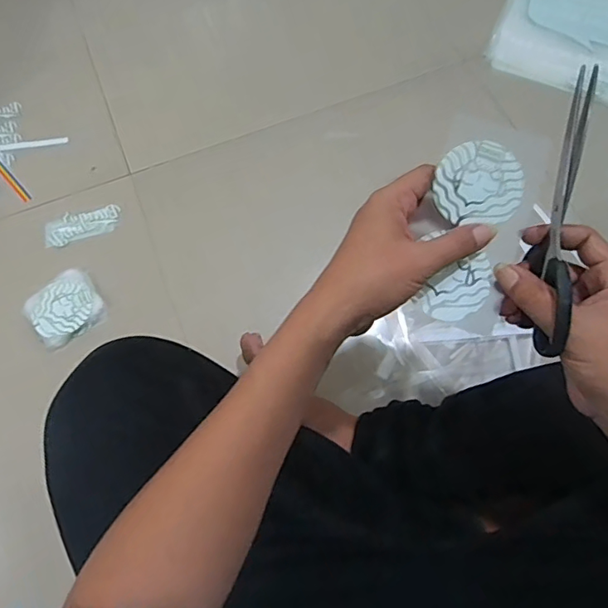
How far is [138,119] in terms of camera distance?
77.1 centimetres

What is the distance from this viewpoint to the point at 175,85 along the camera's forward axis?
788mm

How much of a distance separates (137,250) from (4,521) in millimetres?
340

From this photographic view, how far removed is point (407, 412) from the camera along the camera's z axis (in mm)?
589

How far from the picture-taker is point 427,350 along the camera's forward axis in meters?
0.68

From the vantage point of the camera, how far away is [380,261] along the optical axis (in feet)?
1.12

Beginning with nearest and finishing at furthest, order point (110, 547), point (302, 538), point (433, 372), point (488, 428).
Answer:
1. point (110, 547)
2. point (302, 538)
3. point (488, 428)
4. point (433, 372)

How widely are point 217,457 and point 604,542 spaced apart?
1.017 ft

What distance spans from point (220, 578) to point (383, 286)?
0.693 ft

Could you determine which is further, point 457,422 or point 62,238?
point 62,238

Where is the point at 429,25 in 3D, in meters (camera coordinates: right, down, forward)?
(0.234, -0.521, 0.838)

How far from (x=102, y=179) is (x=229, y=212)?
0.21 m

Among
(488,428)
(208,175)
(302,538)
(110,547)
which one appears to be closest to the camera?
(110,547)

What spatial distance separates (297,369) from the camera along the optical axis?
0.35 m

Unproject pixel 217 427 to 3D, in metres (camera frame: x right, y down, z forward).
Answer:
(-0.054, 0.075, 0.342)

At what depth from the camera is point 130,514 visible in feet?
1.13

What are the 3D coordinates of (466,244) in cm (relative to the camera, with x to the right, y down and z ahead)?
(12.1, -4.7, 35.9)

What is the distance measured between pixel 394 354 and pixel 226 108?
47.5 centimetres

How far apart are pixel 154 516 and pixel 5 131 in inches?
27.47

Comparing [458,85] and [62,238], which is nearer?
[62,238]

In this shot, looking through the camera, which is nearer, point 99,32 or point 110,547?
point 110,547

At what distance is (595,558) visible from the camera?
0.41m

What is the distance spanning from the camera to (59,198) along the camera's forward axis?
735mm
